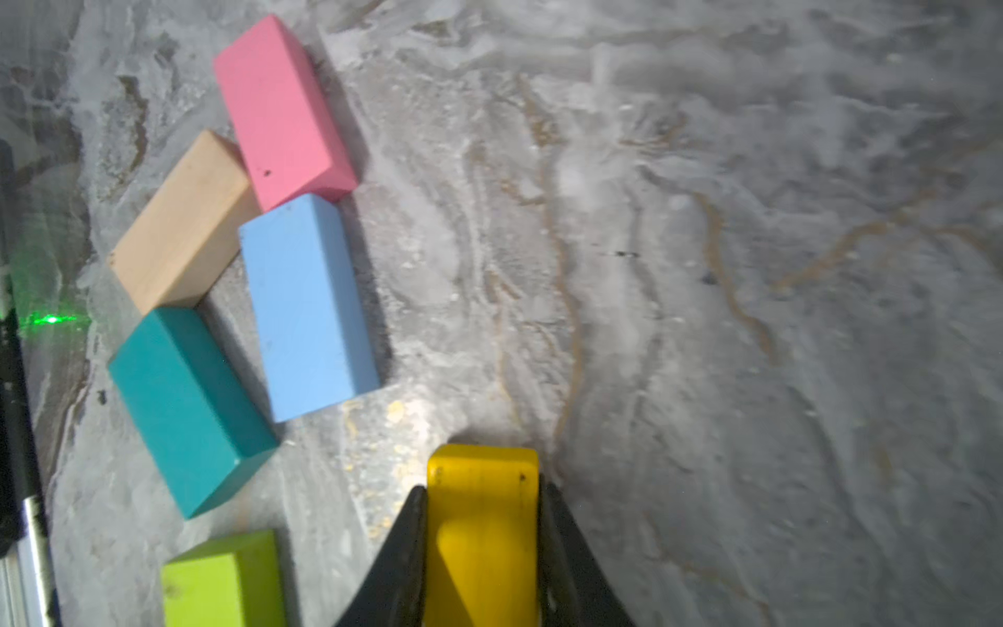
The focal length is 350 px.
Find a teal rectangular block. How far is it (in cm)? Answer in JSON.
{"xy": [185, 406], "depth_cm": 10.8}
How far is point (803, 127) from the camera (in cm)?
9.0
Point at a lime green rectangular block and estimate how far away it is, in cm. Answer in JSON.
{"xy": [223, 580], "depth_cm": 9.9}
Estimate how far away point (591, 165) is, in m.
0.10
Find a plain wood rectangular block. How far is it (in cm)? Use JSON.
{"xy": [182, 223], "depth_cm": 11.6}
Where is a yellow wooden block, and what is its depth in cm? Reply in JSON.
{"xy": [480, 553], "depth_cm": 7.7}
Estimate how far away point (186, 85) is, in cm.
13.4
